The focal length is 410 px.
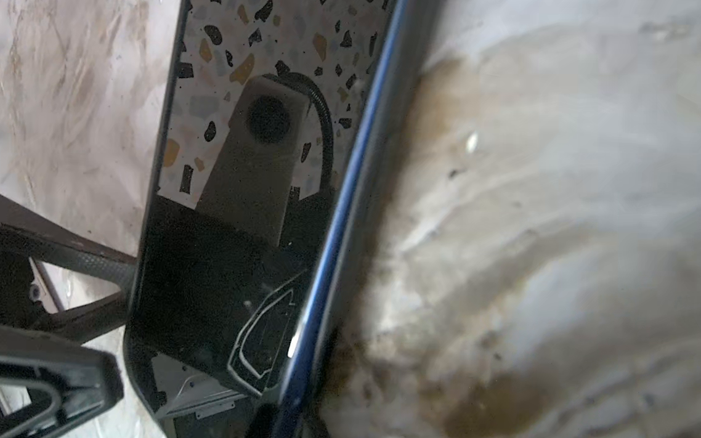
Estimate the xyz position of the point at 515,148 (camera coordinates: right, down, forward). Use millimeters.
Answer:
(26, -11, 74)

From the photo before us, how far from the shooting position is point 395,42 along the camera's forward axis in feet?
0.246

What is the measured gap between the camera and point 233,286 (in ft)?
0.331

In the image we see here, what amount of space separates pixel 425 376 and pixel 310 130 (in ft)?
0.170

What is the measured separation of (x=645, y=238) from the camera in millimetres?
67

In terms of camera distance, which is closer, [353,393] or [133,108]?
[353,393]

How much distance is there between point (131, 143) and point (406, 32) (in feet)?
0.394

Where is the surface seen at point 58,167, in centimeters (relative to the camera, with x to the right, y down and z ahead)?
(-15.6, -2.5, 19.6)

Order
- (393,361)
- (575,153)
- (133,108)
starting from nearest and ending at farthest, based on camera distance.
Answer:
(575,153) → (393,361) → (133,108)

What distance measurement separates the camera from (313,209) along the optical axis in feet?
0.294

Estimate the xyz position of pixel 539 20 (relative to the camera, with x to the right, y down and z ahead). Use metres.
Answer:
(0.029, -0.029, 0.071)

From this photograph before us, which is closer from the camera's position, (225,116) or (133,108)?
(225,116)

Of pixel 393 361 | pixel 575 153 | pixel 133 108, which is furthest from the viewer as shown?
pixel 133 108

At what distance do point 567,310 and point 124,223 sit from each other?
0.151m

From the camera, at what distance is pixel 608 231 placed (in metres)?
0.069

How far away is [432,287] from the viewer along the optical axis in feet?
0.278

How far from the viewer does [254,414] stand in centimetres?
9.9

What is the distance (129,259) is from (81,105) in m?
0.091

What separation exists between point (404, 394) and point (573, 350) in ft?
0.107

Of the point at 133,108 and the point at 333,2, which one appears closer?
the point at 333,2

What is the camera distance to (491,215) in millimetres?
77

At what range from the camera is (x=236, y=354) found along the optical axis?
10.2 cm

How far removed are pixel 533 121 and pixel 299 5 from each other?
51 millimetres
